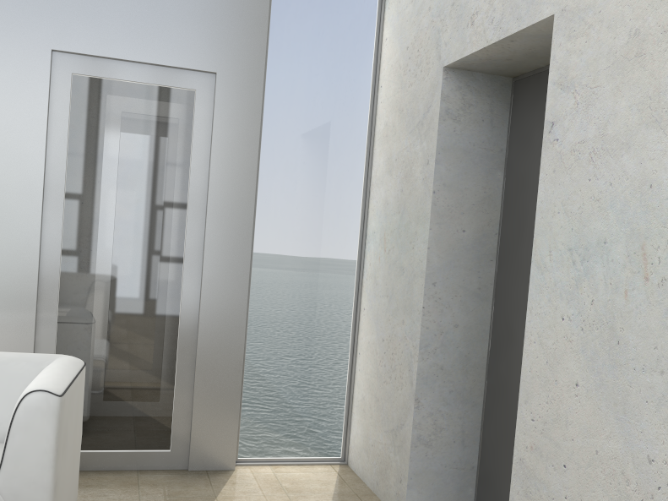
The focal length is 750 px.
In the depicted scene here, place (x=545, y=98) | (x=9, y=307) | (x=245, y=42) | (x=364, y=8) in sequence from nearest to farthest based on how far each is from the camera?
(x=545, y=98), (x=9, y=307), (x=245, y=42), (x=364, y=8)

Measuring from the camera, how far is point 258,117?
3.99 meters

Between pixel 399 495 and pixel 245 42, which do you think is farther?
pixel 245 42

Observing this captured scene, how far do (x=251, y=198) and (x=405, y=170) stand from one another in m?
0.85

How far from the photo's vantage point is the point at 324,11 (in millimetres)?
4188

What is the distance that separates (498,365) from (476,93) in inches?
49.1

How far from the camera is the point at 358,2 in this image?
4.24 meters

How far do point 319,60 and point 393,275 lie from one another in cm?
129

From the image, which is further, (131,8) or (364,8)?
(364,8)

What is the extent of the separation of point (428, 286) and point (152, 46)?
1.85 m

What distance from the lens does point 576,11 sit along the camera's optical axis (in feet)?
7.89

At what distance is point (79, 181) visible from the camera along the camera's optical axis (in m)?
3.79

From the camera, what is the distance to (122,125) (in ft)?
12.6

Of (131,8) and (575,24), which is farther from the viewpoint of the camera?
(131,8)

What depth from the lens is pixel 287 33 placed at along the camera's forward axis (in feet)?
13.6

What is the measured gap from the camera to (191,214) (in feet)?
12.9

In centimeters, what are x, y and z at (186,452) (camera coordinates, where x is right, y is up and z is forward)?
(-79, -108, 397)

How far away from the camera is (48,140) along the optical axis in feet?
12.2

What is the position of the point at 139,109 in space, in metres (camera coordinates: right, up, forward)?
(-0.99, 0.72, 3.86)

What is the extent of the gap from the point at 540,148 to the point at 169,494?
2.36 metres

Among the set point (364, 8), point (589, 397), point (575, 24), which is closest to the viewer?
point (589, 397)

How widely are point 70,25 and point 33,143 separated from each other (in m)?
0.60

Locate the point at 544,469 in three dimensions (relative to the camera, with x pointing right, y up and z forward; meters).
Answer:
(0.67, -0.70, 2.36)
